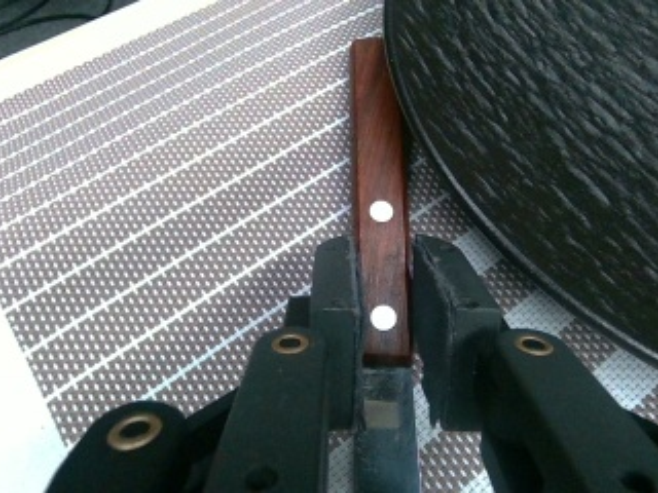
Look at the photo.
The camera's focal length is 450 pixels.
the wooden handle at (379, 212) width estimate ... 1.1 centimetres.
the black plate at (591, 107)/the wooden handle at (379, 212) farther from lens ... The black plate.
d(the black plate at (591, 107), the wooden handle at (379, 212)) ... 7.5 centimetres.
